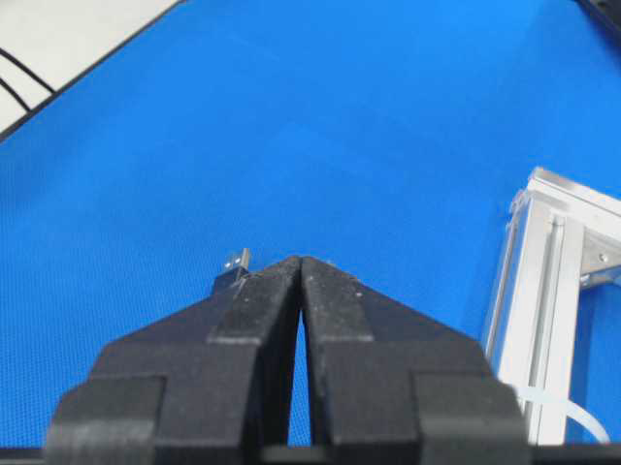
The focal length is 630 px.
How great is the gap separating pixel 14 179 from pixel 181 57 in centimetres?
13.7

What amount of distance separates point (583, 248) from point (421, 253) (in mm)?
78

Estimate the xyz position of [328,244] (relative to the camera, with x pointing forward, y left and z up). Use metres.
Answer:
(0.306, -0.011, -0.001)

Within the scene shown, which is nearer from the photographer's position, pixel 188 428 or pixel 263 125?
pixel 188 428

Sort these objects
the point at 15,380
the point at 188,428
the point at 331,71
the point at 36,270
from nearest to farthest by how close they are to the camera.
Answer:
the point at 188,428
the point at 15,380
the point at 36,270
the point at 331,71

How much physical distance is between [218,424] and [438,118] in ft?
1.130

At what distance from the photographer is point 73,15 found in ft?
1.326

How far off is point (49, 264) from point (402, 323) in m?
0.201

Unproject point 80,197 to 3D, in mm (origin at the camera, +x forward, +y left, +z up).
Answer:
(292, 105, 21)

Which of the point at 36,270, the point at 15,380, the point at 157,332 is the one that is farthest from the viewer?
the point at 36,270

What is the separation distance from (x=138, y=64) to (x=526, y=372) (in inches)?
10.56

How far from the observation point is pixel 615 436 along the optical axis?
26.9 cm

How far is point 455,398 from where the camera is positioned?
8.0cm

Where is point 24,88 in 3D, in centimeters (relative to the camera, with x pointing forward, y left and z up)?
(35.1, 15.7, 8.5)

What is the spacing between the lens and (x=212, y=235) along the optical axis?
0.965 feet

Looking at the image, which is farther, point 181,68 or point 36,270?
point 181,68

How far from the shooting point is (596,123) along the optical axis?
435mm

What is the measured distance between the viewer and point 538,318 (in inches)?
10.80

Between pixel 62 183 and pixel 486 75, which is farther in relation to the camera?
pixel 486 75

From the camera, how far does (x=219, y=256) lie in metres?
0.287

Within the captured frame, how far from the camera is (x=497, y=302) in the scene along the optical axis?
0.287 meters

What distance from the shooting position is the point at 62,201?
0.287 metres

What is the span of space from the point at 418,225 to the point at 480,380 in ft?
0.817
